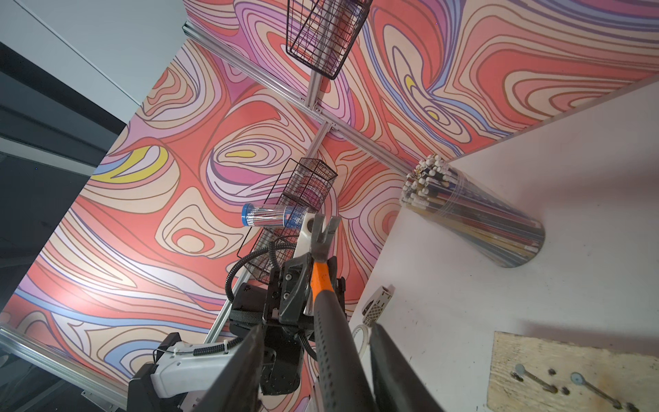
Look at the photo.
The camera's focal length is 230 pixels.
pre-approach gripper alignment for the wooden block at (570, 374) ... 23 centimeters right, 14 centimeters down.
